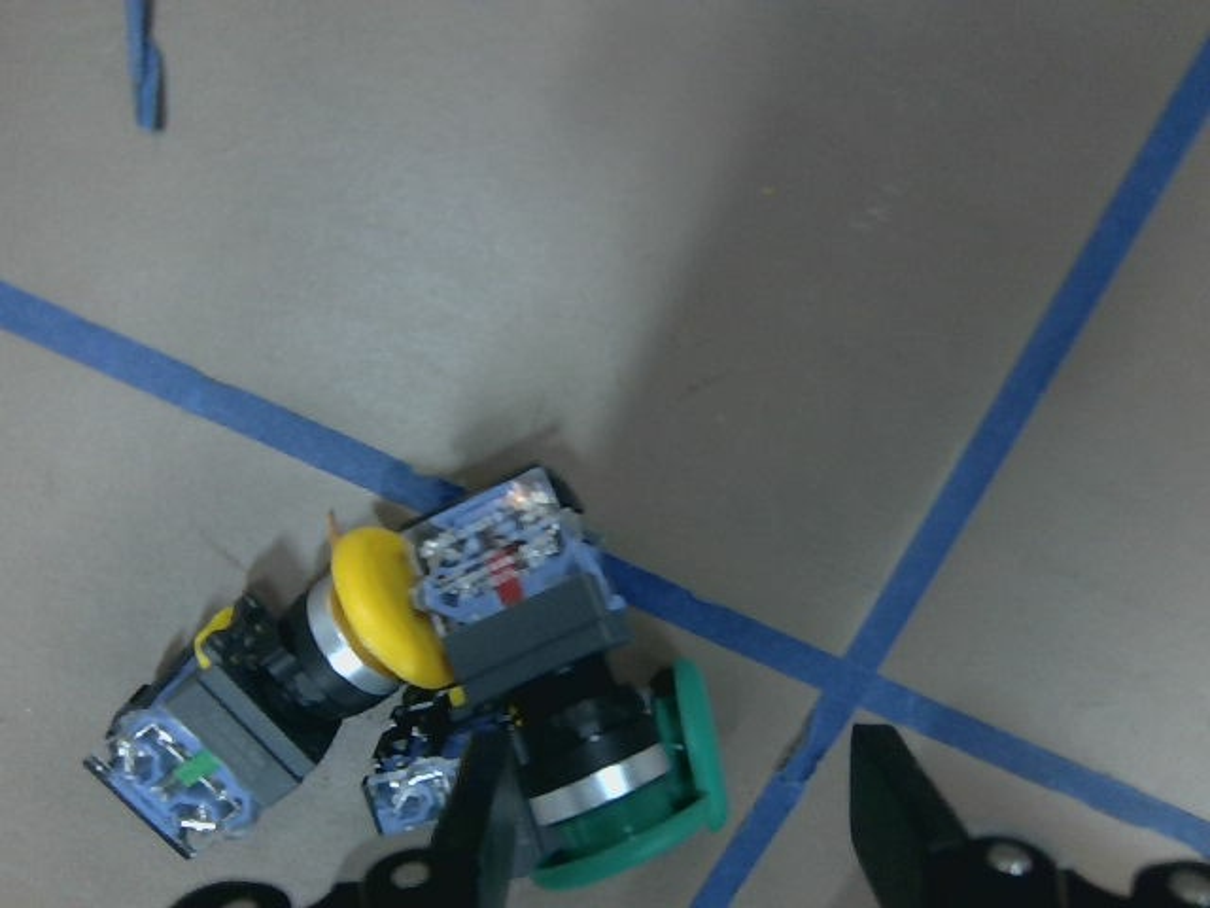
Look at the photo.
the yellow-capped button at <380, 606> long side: 0.033 m
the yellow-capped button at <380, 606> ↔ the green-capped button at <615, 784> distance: 0.058 m
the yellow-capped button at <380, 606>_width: 0.015 m
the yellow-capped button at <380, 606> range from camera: 0.176 m
